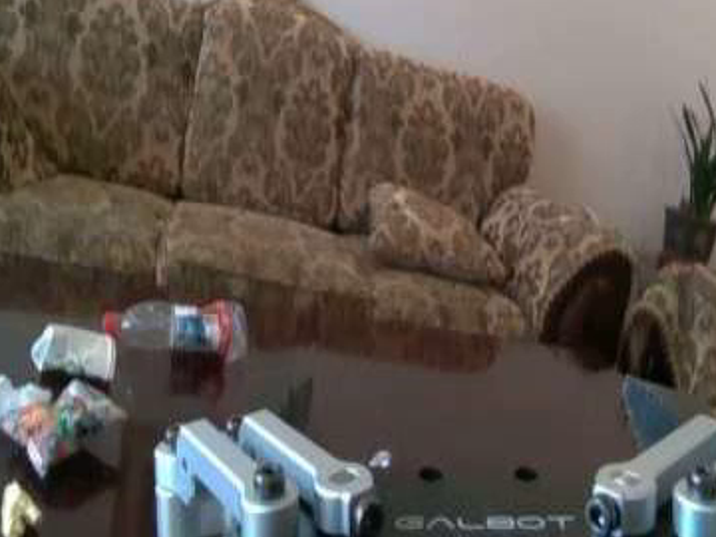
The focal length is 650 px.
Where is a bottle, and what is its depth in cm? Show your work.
Location: (152, 325)
Opposite edges: (104, 331), (245, 331)
Size in the image = 245 - 104 = 141 px
Actual size ≈ 21.9 cm
Depth = focal length · actual size / size in the image = 650 · 21.9 / 141 = 101.0 cm
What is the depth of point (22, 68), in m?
2.082
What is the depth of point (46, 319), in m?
1.086
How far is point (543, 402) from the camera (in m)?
1.333
